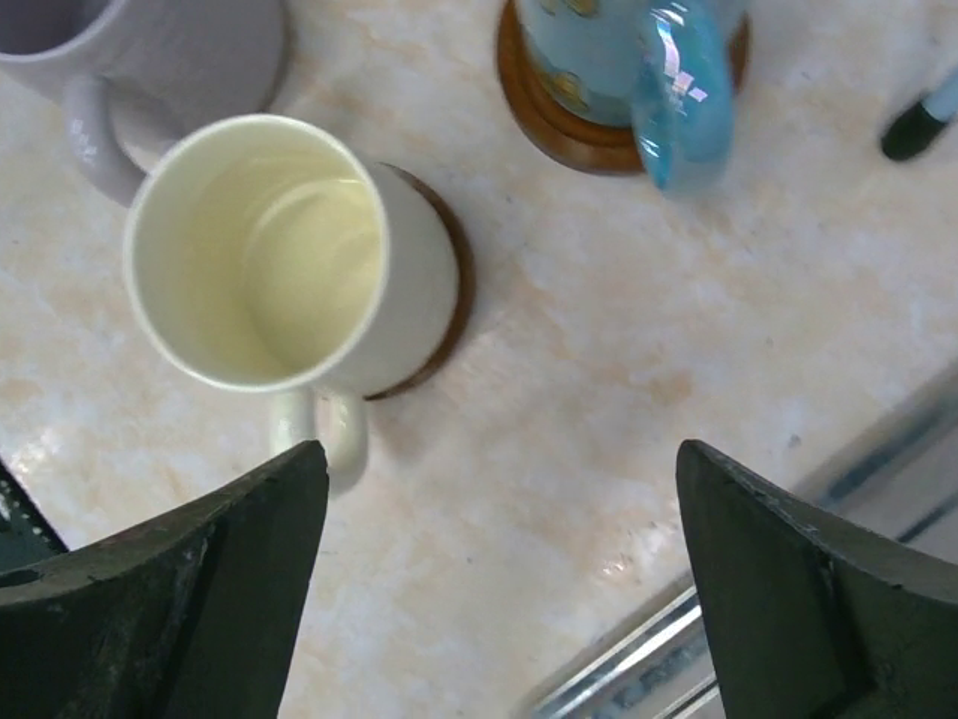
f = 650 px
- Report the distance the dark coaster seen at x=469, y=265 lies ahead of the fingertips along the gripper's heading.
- 138 millimetres
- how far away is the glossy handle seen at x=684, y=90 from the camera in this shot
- 176 millimetres
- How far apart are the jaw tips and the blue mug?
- 151 millimetres
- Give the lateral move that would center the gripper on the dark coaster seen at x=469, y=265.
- left by 18 millimetres
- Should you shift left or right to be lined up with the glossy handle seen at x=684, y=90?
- right
